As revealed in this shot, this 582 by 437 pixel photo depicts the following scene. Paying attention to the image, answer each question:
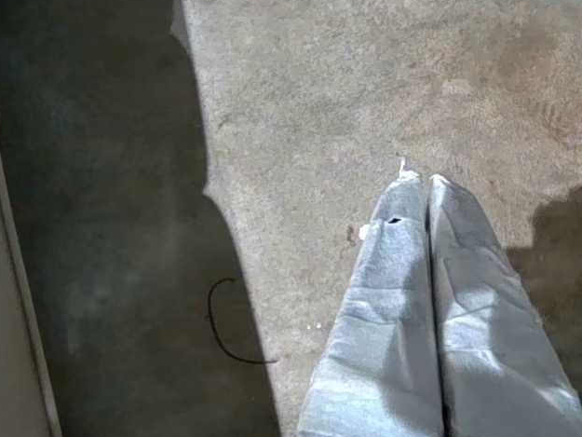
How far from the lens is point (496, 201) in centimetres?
56.7

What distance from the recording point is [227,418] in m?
0.593

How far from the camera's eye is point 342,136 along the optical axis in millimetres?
584

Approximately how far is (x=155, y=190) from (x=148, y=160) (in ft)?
0.096

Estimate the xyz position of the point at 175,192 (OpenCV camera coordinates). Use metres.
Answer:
(-0.109, -0.024, 0.600)

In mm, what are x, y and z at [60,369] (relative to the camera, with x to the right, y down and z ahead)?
(-219, 146, 609)

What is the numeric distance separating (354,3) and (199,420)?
43.0 cm

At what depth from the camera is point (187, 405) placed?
0.597m

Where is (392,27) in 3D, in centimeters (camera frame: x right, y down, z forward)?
(9.9, -18.4, 57.9)

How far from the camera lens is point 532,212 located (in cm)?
56.4

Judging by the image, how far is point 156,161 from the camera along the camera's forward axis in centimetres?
60.2

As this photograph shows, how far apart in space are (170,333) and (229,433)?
4.44 inches

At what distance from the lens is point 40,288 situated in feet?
2.005

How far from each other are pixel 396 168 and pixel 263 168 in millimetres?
127

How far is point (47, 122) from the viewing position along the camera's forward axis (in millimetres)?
612

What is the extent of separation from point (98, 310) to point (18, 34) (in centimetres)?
27.6

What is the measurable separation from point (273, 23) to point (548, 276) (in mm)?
362

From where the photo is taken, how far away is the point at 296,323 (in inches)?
23.12
